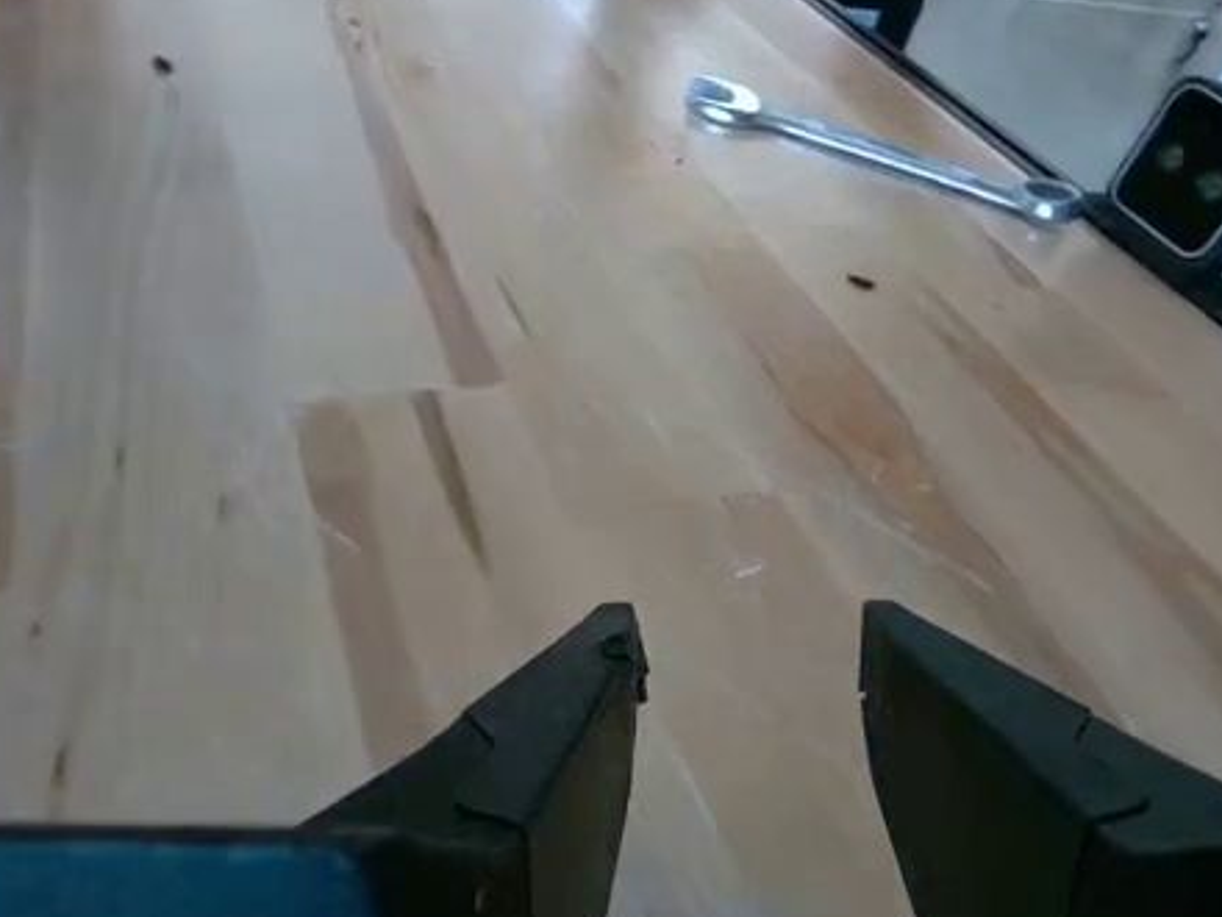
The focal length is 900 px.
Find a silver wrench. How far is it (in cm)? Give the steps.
Location: (723, 104)
Endpoints: (686, 92), (1080, 211)
Apparent size = √((1080 - 686)² + (211 - 92)²) = 412 px
True size ≈ 14.5 cm
Distance = focal length · true size / apparent size = 900 · 14.5 / 412 = 31.7 cm
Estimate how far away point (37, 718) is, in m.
0.12
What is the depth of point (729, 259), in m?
0.25
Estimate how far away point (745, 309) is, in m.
0.23
